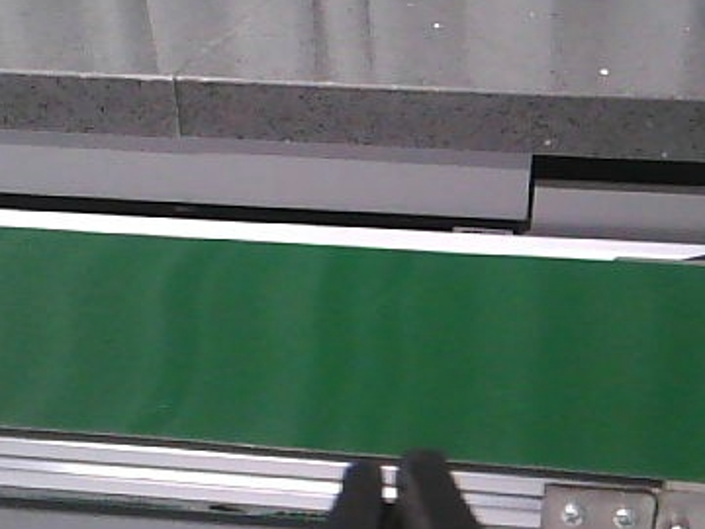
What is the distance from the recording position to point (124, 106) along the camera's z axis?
60.1 cm

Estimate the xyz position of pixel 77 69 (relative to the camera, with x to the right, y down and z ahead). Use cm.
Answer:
(-16.9, -12.0, 60.4)

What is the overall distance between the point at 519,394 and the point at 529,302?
0.210 ft

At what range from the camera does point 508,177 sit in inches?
23.29

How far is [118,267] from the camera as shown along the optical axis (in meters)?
0.417

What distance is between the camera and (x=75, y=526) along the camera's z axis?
37.7 centimetres

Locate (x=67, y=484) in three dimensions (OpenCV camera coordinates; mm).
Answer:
(-94, 73, 322)

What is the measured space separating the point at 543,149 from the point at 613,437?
0.295 metres

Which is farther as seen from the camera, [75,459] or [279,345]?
[279,345]

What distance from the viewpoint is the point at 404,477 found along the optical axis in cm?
11.0

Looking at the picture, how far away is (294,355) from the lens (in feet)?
1.152

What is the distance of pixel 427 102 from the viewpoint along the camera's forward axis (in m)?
0.566

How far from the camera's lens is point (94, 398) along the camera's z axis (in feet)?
1.090

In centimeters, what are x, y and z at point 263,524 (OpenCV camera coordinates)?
(-3.4, 10.0, 37.2)

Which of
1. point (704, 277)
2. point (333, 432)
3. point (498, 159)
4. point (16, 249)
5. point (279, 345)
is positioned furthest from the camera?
point (498, 159)

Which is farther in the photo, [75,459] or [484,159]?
[484,159]

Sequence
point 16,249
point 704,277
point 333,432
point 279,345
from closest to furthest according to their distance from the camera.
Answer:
point 333,432 → point 279,345 → point 704,277 → point 16,249

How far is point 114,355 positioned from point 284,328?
63 millimetres

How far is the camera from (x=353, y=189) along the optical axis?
612 mm

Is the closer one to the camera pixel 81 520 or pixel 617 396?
pixel 617 396

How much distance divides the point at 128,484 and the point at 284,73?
1.107 feet

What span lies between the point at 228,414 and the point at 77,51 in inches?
15.74

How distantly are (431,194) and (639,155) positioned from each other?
129mm
